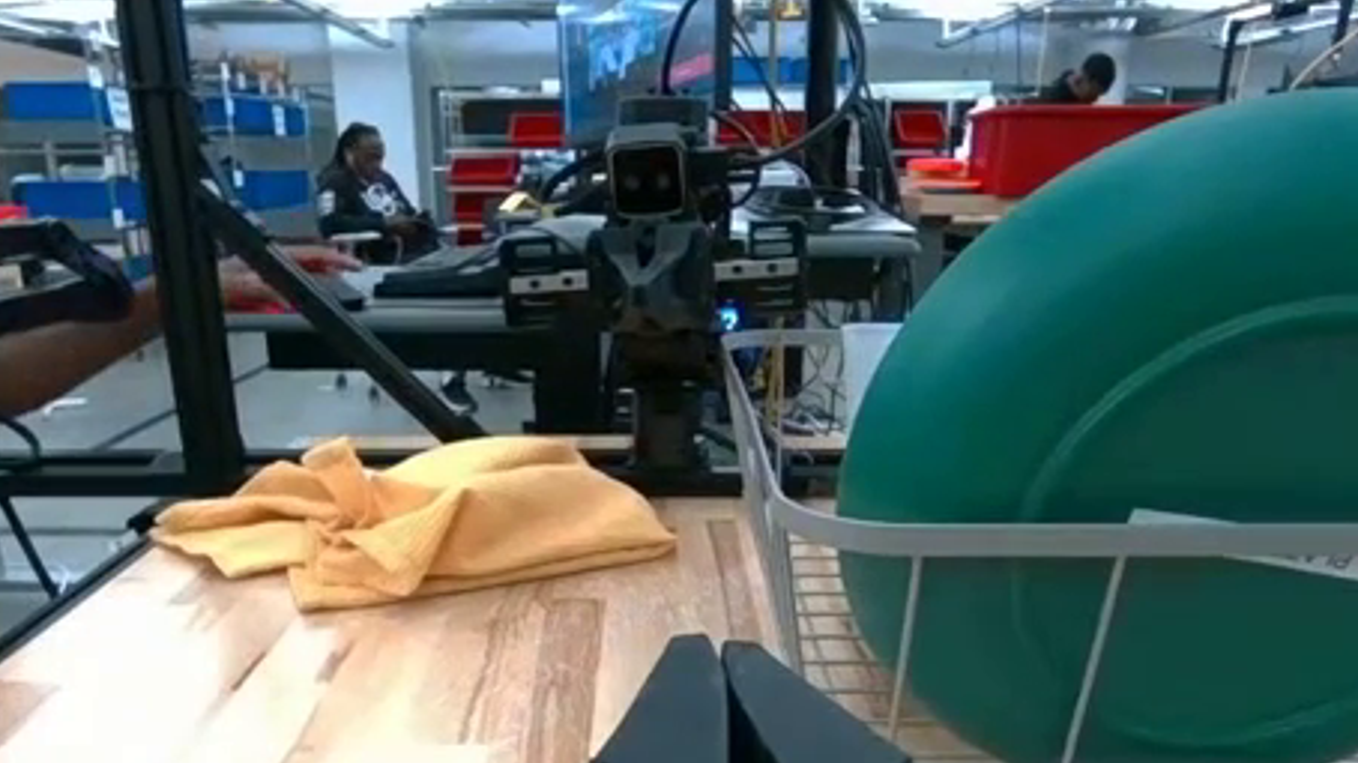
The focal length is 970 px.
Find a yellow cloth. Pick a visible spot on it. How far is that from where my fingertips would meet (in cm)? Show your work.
Where the fingertips would meet: pixel (739, 685), depth ~ 10.9 cm
Yellow cloth: pixel (489, 513), depth ~ 60.4 cm
Ahead = object depth - fingertip depth = 60.4 - 10.9 = 49.5 cm
Right of the fingertips ~ -10.8 cm
Down from the fingertips ~ -2.3 cm
Total distance = sqrt(ahead**2 + right**2 + down**2) = sqrt(49.5**2 + (-10.8)**2 + (-2.3)**2) = 50.7 cm
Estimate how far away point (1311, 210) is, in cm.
25.8
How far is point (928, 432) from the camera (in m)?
0.299
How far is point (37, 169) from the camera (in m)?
3.836
